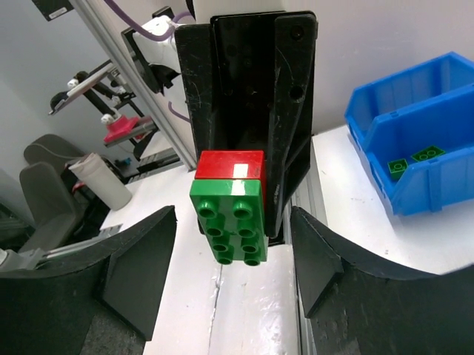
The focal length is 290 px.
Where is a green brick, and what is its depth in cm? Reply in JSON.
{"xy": [227, 205], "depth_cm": 13.1}
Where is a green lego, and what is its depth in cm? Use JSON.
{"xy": [397, 166], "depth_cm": 55.2}
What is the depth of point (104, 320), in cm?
7.3
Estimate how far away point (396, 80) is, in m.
0.625
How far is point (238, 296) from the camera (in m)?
0.511
